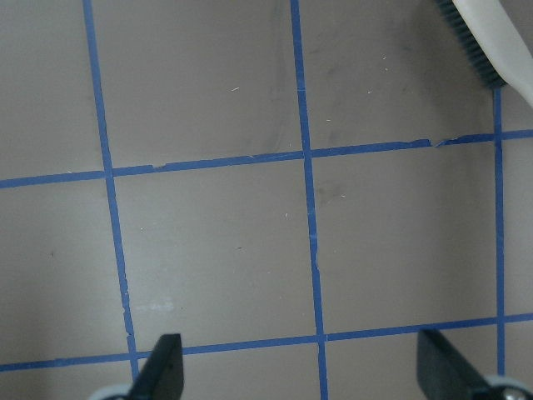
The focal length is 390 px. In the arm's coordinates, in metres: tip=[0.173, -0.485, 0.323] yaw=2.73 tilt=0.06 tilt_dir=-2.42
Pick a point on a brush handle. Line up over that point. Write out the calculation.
Brush handle: at (485, 17)
Where the gripper would land: (274, 233)
Offset right in the picture ≈ 0.228 m
Offset up in the picture ≈ 0.235 m
Picture right, in the arm's axes = (cos(yaw), sin(yaw)) = (cos(2.73), sin(2.73)) = (-0.916, 0.400)
Picture up, in the arm's axes = (-sin(yaw), cos(yaw)) = (-0.400, -0.916)
Move = offset right × picture right + offset up × picture up = 0.228 × (-0.916, 0.400) + 0.235 × (-0.400, -0.916) = (-0.303, -0.124) m
Goal = tip + move = (0.173, -0.485) + (-0.303, -0.124) = (-0.130, -0.609) m
Length of the move = √((-0.303)² + (-0.124)²) = 0.327 m
Lined up before the move (within 0.02 m)? 0.327 ≥ 0.02, so no
